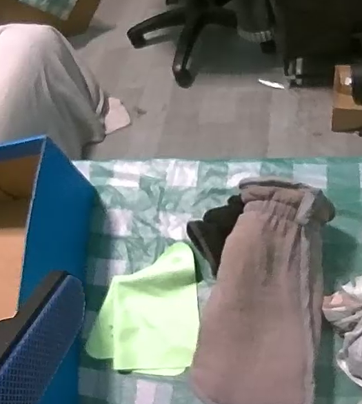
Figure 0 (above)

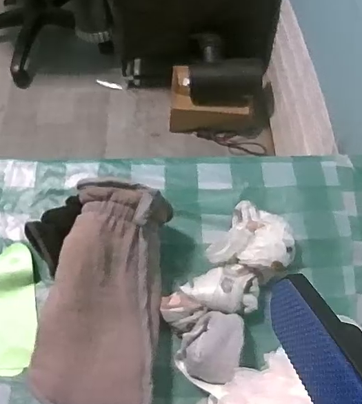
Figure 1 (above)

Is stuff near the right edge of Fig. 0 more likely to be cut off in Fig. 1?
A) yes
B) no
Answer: B
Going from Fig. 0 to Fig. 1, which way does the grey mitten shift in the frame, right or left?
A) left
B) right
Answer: A
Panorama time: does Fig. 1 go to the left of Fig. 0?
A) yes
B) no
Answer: B
